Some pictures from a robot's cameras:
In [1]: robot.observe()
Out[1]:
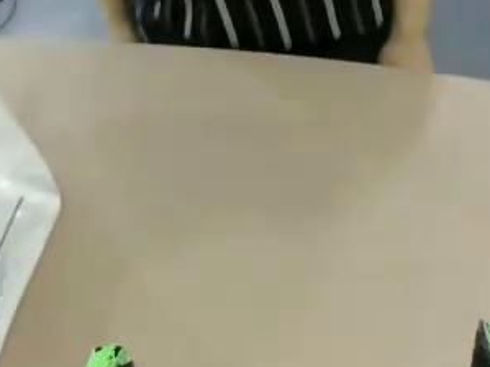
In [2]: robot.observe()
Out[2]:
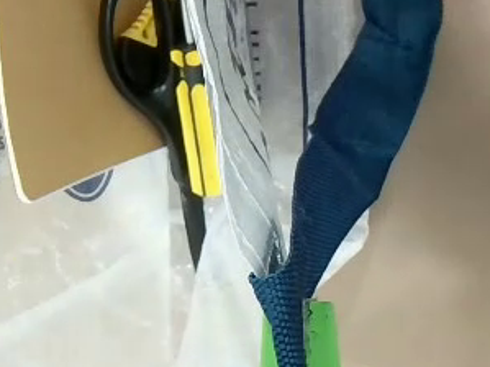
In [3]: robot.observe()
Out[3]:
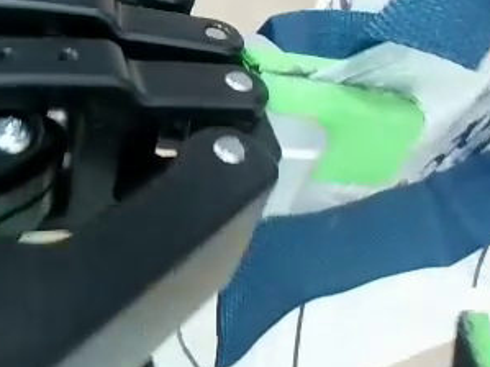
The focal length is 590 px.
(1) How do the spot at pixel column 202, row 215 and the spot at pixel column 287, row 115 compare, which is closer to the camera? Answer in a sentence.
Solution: I'd say the spot at pixel column 202, row 215.
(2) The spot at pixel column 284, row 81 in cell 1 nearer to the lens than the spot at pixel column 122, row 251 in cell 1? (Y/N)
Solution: N
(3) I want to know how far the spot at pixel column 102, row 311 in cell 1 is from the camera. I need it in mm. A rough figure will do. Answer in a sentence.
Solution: The spot at pixel column 102, row 311 in cell 1 sits about 505 mm away.
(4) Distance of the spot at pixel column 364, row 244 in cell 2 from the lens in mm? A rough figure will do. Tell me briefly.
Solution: 326 mm from the camera.
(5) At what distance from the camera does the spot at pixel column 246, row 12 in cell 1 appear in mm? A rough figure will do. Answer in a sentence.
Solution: It's roughly 625 mm from the lens.
